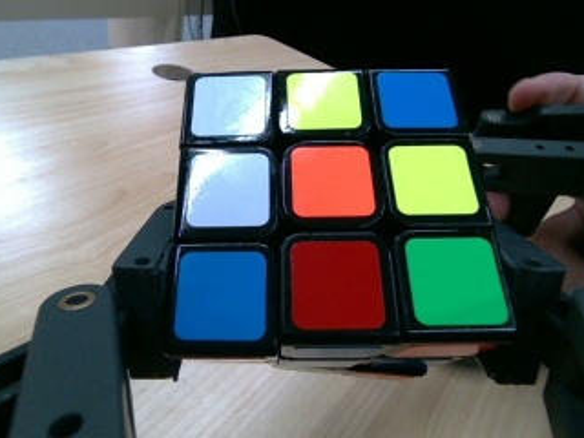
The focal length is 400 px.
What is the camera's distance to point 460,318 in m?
0.07

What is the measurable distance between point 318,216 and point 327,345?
0.02 meters

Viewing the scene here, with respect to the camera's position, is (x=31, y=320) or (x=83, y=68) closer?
(x=31, y=320)

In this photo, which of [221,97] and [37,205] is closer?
[221,97]

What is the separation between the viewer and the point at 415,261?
7.3cm

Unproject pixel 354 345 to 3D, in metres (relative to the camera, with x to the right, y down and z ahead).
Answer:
(0.011, 0.022, 0.069)

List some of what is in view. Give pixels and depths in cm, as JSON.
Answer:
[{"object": "cube", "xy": [336, 210], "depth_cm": 7.7}]

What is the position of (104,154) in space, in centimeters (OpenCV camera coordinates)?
(-14.7, -5.1, 30.4)

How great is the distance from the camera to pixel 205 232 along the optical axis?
0.08 m

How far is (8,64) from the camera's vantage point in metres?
0.38

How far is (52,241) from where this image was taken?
0.739ft

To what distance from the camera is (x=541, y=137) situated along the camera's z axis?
16.8 centimetres

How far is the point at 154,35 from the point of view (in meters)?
1.81

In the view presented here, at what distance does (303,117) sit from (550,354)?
6.5cm

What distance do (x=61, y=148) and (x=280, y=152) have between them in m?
0.28

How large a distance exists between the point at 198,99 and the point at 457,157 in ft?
0.18

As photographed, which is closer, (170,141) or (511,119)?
(511,119)

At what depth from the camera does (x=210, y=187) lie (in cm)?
7.9
